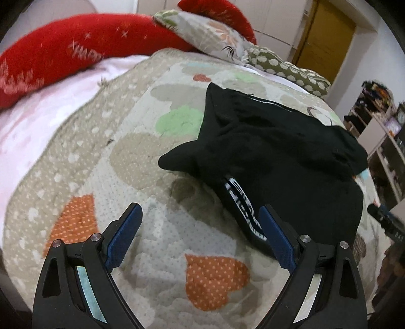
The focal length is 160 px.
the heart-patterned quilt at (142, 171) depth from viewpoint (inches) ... 6.4
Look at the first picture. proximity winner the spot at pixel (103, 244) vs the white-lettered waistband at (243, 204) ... spot at pixel (103, 244)
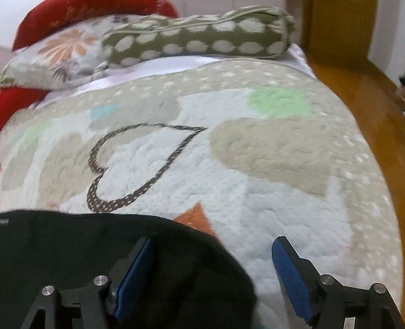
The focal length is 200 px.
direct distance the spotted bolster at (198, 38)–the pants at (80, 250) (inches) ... 14.6
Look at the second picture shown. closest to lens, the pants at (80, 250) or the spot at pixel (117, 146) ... pants at (80, 250)
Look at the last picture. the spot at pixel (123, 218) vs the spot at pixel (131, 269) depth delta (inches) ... 2.1
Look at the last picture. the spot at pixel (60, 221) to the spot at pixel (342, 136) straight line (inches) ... 11.8
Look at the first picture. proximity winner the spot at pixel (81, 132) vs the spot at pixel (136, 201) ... spot at pixel (136, 201)
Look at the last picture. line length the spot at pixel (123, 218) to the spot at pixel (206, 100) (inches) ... 6.4
